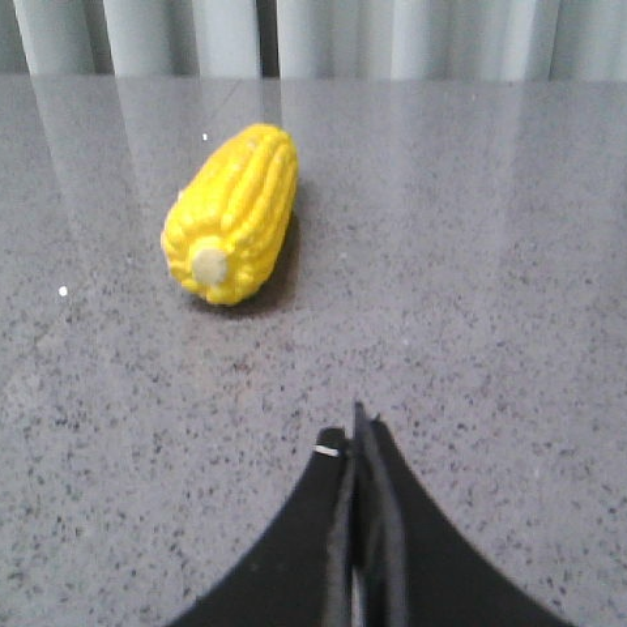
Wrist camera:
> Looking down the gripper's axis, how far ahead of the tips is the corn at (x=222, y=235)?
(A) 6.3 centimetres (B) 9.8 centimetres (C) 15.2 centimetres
(C)
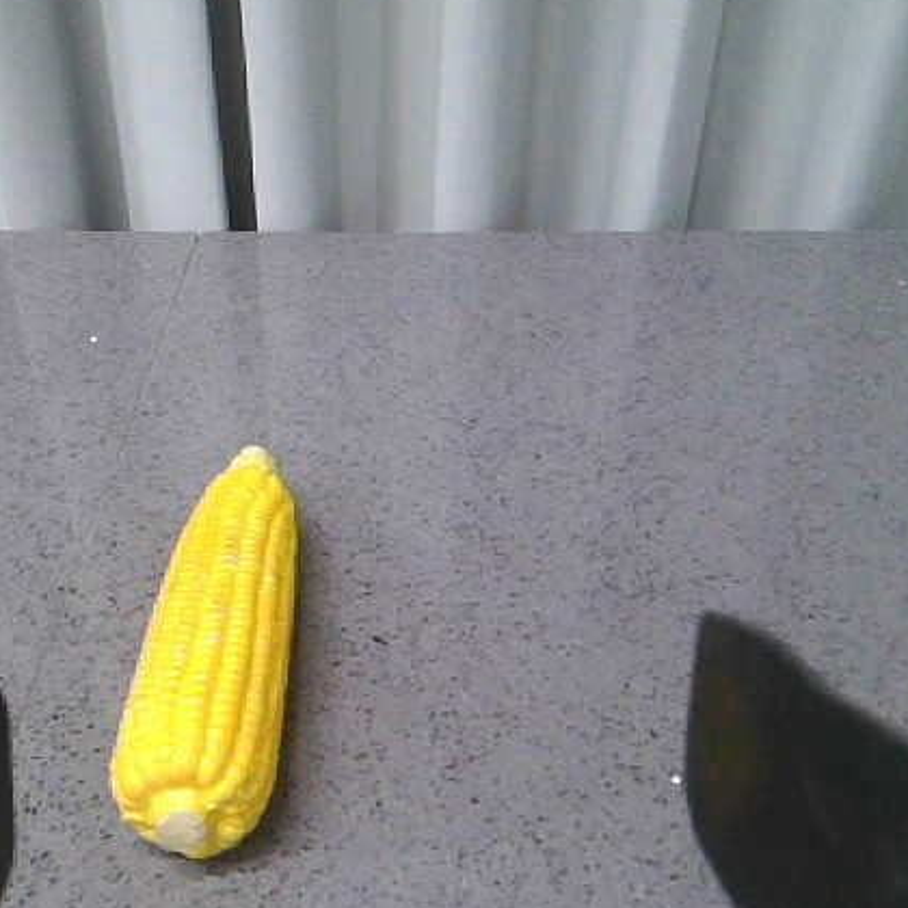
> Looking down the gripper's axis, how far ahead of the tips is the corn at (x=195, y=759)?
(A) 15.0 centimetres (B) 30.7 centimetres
(A)
